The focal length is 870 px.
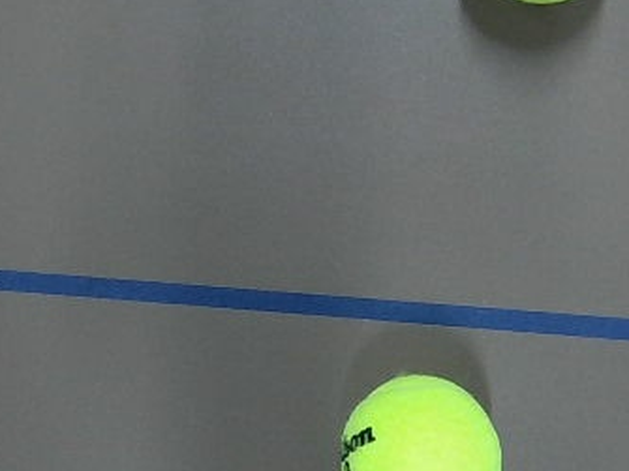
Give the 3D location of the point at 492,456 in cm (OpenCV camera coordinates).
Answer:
(7.3, 9.0, 35.6)

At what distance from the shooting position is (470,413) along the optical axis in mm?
357

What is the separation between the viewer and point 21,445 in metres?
0.425

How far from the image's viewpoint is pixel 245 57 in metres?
0.424

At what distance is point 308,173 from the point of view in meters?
0.419

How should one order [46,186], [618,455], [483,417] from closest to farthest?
[483,417] < [618,455] < [46,186]

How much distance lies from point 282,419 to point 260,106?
0.497ft

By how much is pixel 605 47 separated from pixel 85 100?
25.5 cm

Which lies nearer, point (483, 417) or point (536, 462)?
point (483, 417)

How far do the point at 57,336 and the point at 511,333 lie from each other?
219 millimetres

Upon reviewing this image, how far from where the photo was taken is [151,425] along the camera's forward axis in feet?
1.379

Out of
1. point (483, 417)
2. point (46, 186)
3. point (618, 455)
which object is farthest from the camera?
point (46, 186)

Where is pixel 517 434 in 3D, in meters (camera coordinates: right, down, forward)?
(0.094, 0.092, 0.406)

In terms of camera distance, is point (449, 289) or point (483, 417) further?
point (449, 289)

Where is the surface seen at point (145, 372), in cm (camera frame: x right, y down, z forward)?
(-8.2, 6.6, 42.2)

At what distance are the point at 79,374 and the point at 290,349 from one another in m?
0.103

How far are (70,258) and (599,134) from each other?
10.33 inches

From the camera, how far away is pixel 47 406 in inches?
16.72

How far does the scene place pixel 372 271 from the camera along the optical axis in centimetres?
41.5

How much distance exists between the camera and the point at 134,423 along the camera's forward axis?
0.421m

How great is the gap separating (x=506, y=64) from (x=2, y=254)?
0.863ft

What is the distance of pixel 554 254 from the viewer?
1.338 ft

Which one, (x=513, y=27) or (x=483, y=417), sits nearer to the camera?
(x=483, y=417)
